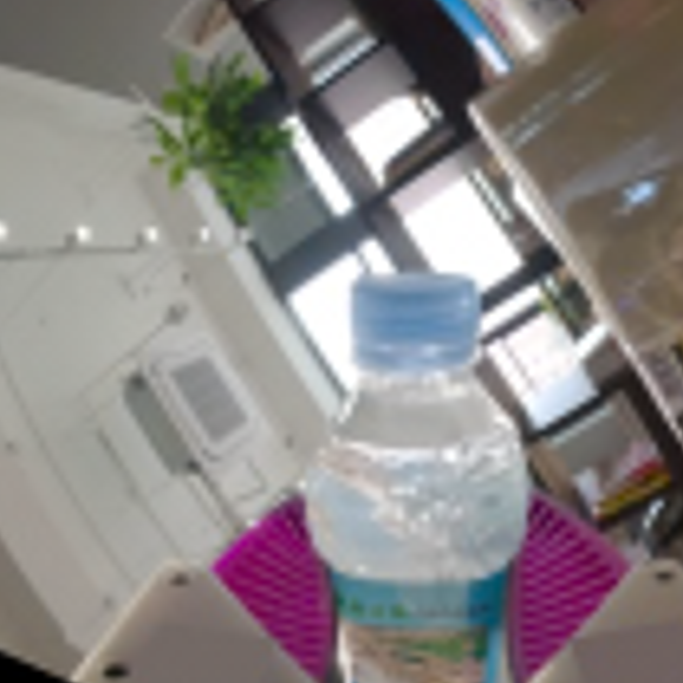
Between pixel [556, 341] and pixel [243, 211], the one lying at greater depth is pixel [556, 341].
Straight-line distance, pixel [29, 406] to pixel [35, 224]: 1.6 m.
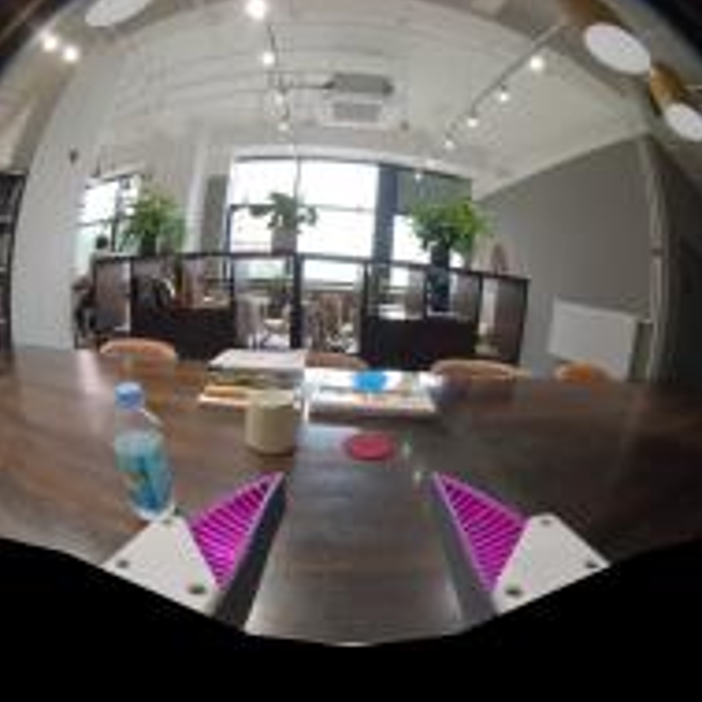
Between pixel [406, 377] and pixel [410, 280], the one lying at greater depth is pixel [410, 280].
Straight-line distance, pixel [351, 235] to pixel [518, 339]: 4.7 m.
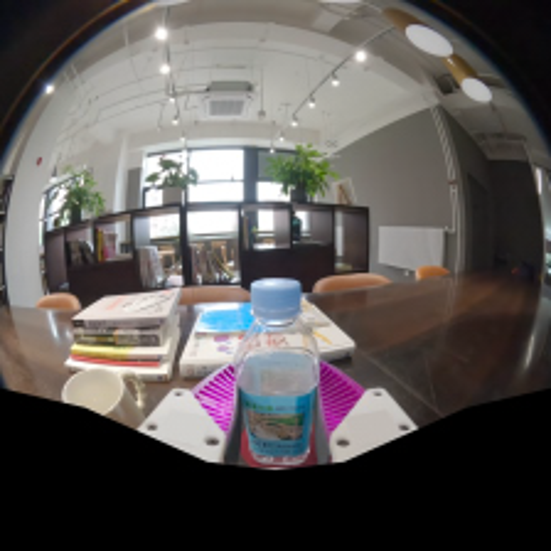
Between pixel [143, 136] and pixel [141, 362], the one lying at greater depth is pixel [143, 136].
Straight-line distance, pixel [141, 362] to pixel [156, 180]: 1.6 m.
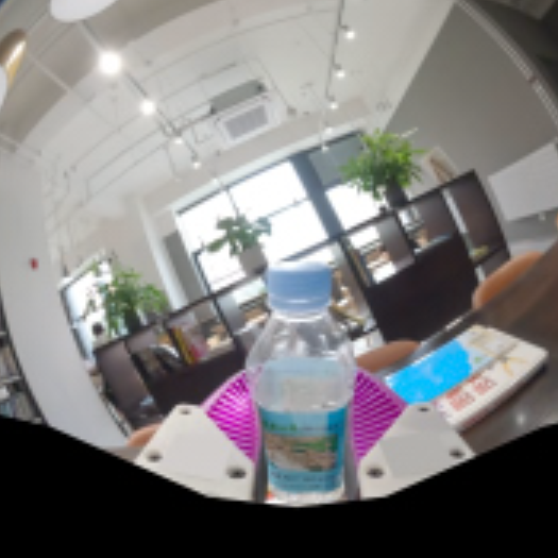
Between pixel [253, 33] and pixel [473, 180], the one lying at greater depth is pixel [253, 33].
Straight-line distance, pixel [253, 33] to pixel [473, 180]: 3.3 m.
